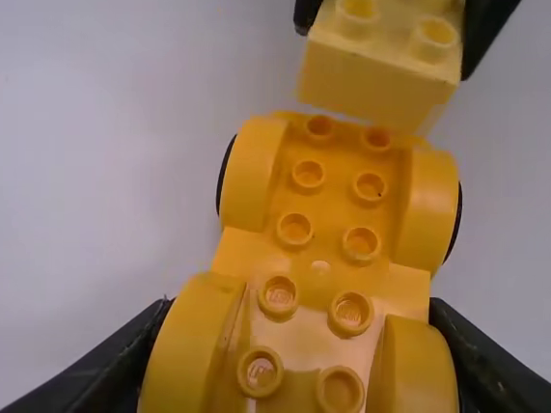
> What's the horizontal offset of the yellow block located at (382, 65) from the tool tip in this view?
0.018 m to the right, more or less.
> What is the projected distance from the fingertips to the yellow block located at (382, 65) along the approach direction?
About 0.007 m along the axis.
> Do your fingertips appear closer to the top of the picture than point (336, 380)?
Yes.
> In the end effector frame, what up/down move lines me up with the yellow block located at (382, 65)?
0.061 m up relative to the gripper axis.
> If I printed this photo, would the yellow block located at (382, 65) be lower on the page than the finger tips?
No.
